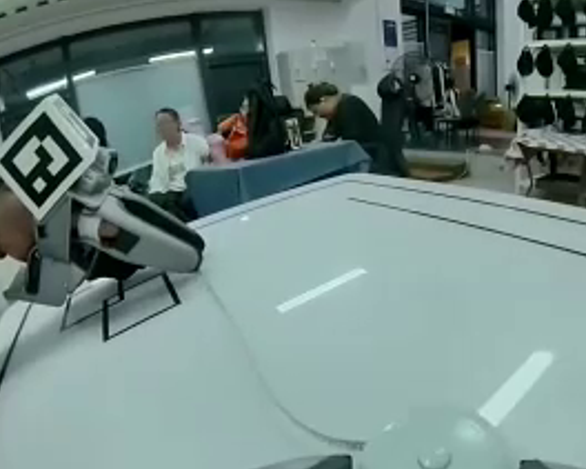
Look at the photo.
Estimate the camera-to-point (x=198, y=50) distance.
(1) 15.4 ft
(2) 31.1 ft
(1)
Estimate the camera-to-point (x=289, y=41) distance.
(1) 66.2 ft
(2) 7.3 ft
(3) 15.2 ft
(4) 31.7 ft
(3)
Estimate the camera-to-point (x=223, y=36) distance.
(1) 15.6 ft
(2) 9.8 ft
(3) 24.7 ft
(1)
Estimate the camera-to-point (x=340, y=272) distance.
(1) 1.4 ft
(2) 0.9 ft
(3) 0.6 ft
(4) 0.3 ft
(2)
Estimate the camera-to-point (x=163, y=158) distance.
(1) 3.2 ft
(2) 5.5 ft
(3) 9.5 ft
(3)
